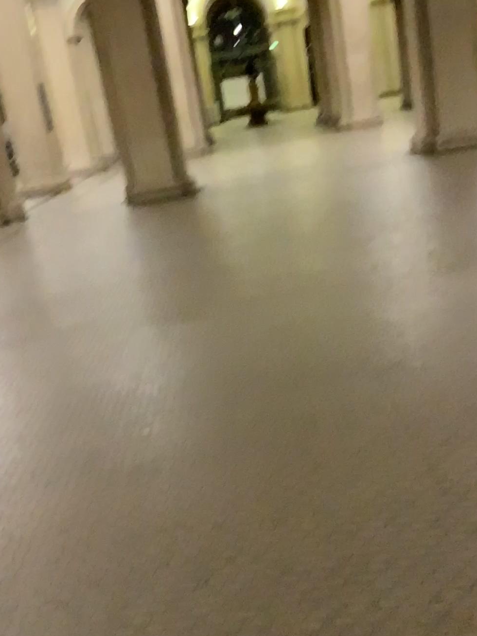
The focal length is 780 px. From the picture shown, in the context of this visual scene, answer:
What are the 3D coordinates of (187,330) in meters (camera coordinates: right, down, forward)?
(-0.31, 0.07, 4.68)

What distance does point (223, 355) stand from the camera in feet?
13.5

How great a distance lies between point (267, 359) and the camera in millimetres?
3942

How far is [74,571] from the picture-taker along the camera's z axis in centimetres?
237

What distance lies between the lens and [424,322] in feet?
13.4

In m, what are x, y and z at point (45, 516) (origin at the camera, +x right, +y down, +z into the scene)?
(-0.68, 0.69, 2.74)

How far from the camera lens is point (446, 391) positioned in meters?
3.18

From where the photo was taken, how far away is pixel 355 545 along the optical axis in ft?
7.36

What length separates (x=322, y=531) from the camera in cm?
234

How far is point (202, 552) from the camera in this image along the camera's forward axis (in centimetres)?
234

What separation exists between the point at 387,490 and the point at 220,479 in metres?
0.61

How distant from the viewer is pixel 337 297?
15.8ft

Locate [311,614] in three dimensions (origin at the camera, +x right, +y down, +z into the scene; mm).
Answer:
(185, 752, 1989)
